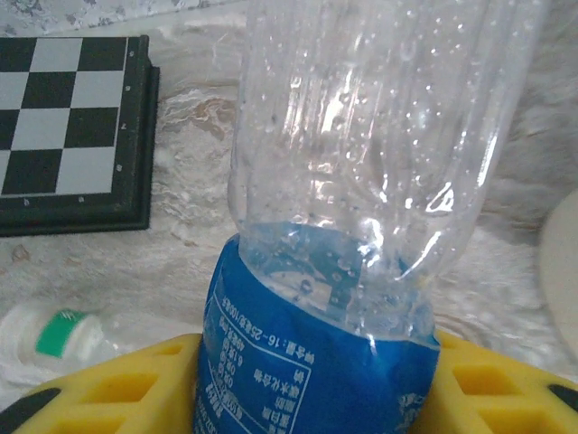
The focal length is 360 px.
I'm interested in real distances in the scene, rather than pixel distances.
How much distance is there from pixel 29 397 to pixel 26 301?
0.273 metres

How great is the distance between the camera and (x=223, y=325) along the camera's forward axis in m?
0.069

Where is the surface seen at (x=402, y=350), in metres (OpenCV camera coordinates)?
(0.019, 0.023, 0.061)

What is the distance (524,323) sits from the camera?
0.973 ft

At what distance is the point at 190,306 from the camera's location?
0.933ft

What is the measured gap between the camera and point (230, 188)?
1.048ft

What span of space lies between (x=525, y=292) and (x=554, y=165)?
144 millimetres

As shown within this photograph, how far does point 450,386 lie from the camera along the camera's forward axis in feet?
0.206

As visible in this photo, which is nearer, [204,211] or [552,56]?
[204,211]

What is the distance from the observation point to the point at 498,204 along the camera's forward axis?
0.336 metres

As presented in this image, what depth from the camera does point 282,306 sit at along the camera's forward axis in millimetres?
63

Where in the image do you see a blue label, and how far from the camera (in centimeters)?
[312,348], 6.0 centimeters

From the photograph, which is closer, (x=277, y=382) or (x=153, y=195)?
(x=277, y=382)

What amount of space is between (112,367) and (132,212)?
8.95 inches

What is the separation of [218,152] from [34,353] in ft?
0.685

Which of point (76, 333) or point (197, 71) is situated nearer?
point (76, 333)

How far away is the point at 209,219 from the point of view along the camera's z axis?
0.312 m

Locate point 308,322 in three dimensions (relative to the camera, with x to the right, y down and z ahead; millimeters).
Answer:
(3, 18, 61)
